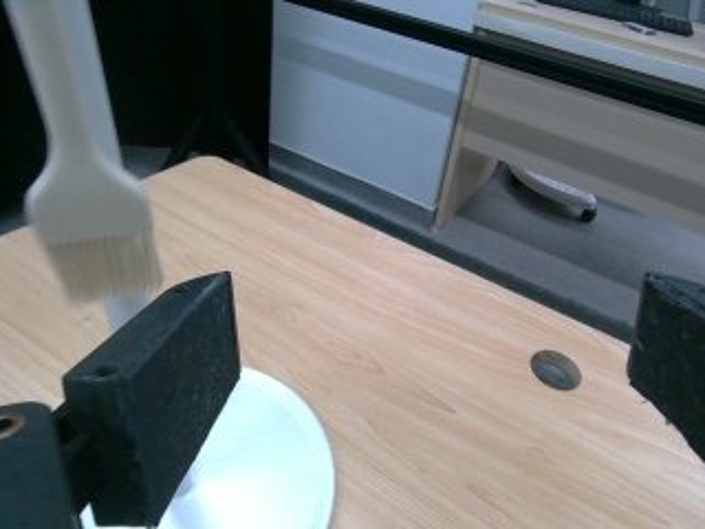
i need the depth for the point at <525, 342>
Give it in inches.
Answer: Around 18.6 in.
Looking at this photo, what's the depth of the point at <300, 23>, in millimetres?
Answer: Around 1644 mm.
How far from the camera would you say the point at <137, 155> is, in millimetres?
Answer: Around 1772 mm.
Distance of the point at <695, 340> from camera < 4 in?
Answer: Yes.
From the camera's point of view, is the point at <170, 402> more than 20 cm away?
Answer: No.
